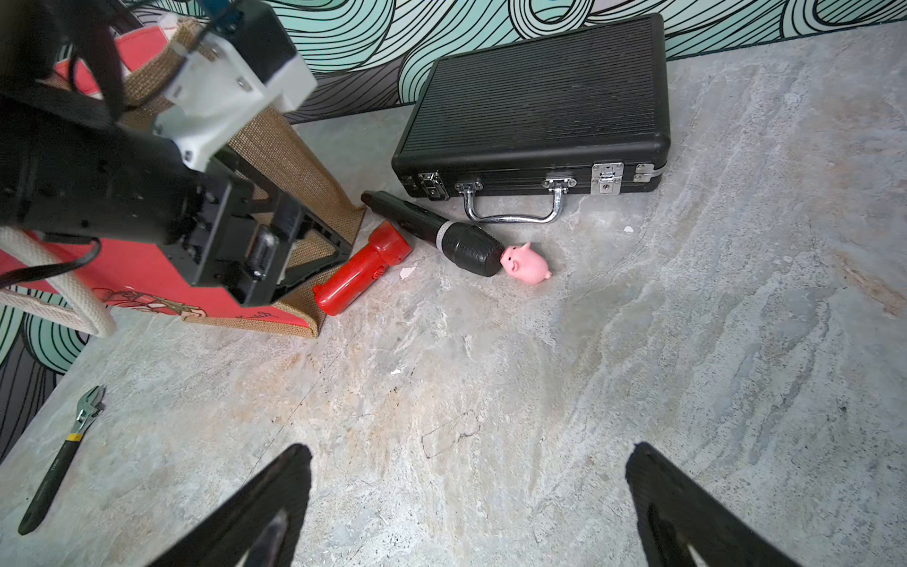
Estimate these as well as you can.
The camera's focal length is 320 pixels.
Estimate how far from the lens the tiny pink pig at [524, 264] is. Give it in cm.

31.0

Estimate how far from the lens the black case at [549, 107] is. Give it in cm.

35.4

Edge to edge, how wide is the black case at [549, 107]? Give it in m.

0.289

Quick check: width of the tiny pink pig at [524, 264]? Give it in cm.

4.4

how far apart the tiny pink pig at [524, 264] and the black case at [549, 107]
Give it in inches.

6.9

